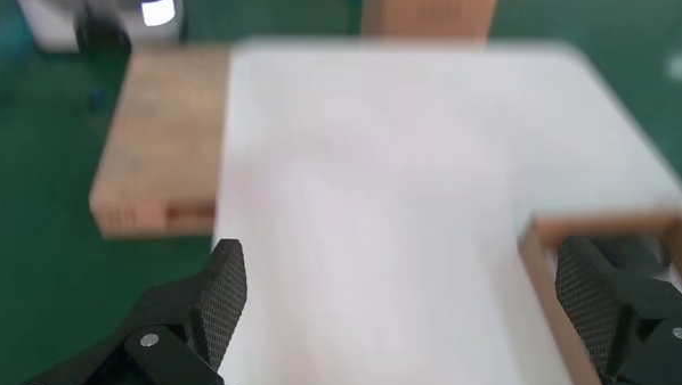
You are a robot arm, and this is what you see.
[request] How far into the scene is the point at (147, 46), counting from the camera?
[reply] 2.10 m
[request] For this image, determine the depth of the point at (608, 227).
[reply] 0.50 m
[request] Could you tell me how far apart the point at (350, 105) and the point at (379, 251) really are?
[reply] 0.25 m
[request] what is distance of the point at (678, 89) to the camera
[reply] 1.91 m
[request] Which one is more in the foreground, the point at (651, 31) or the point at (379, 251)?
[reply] The point at (379, 251)
